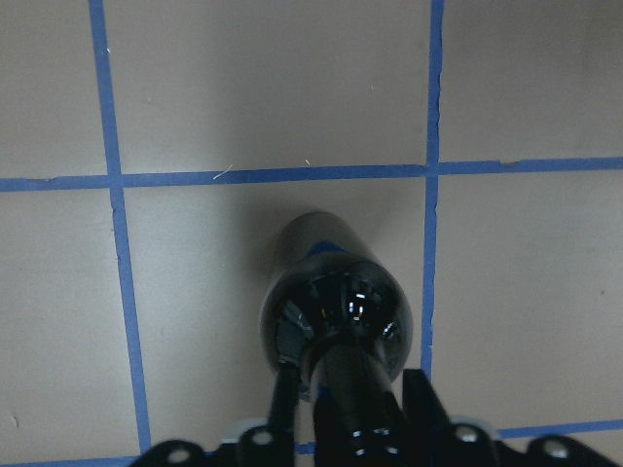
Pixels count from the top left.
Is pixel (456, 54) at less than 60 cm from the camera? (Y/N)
Y.
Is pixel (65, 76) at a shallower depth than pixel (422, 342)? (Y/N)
Y.
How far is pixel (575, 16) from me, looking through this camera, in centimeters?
33 cm.
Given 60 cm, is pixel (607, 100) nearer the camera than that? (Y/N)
Y.
